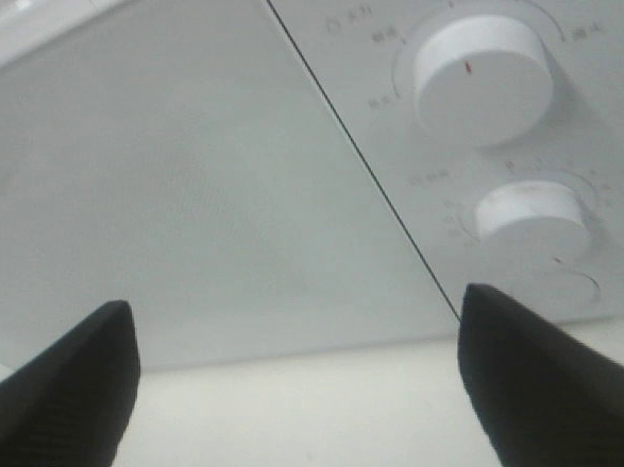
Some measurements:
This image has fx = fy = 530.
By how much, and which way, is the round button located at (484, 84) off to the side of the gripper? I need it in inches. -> right 2 inches
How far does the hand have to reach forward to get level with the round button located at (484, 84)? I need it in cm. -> 5 centimetres
